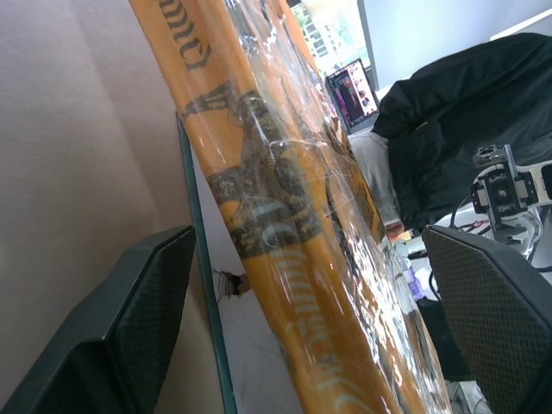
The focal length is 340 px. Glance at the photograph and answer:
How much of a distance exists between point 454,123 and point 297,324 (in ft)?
3.243

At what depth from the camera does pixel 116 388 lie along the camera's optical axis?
61 mm

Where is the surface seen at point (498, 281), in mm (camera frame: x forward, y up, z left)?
(67, -15, -45)

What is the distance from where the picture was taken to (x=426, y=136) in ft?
3.007

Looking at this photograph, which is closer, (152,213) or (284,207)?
(284,207)

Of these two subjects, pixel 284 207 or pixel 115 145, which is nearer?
pixel 284 207

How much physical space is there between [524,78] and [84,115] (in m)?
1.059

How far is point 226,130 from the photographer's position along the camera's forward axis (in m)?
0.077

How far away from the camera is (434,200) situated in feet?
3.042

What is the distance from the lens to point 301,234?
74mm

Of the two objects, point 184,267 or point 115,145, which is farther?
point 115,145

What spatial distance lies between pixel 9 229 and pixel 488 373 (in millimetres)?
113

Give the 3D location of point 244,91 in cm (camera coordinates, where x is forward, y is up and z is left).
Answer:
(7.7, 2.7, 0.7)

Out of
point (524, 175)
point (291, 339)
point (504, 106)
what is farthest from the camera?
point (504, 106)

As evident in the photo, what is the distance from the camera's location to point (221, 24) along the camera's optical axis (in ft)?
0.257

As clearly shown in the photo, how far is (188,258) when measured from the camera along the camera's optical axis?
90mm

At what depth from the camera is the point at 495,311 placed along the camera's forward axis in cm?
6.9

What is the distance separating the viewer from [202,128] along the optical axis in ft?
0.258

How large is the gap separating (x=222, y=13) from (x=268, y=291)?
0.065m

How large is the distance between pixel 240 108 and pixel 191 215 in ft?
0.225

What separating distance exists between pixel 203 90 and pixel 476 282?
0.248ft

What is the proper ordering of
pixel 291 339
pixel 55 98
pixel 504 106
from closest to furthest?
pixel 291 339 → pixel 55 98 → pixel 504 106

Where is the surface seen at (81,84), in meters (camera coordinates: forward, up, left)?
(0.122, 0.045, 0.071)
